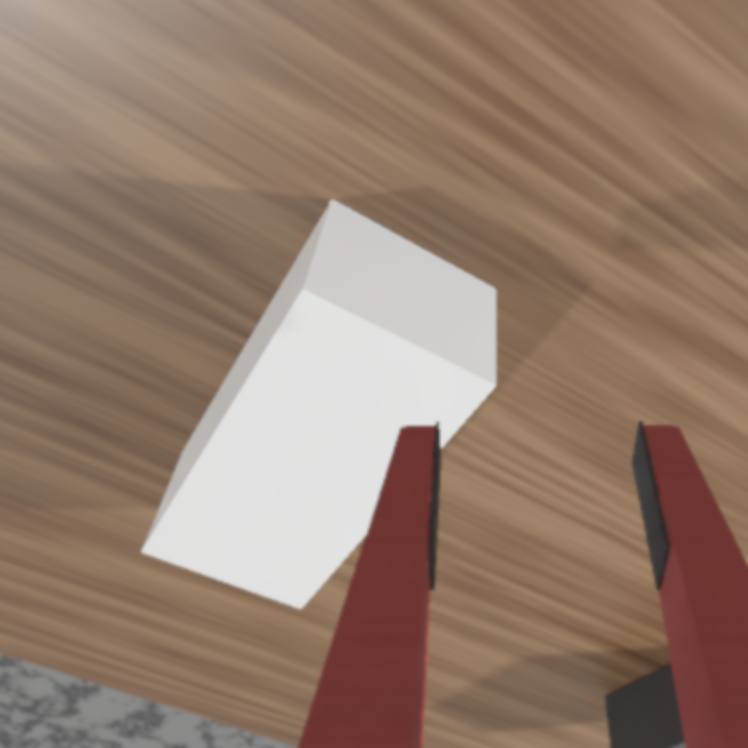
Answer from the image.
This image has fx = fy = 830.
Which way should the end effector shift to line up with the block near <326, 407>, left or right?
Answer: left
how far forward along the tool axis is the block near <649, 735> relative to the finger tips
(Unit: centimeters) No need to be exact.
Answer: 4 centimetres
Tell me the sideways offset of the block near <649, 735> relative to the end effector. (Unit: centimeters) No need to be exact.
Answer: right by 5 centimetres
Left or right: where is point <256, 469> relative to the jaws?
Answer: left
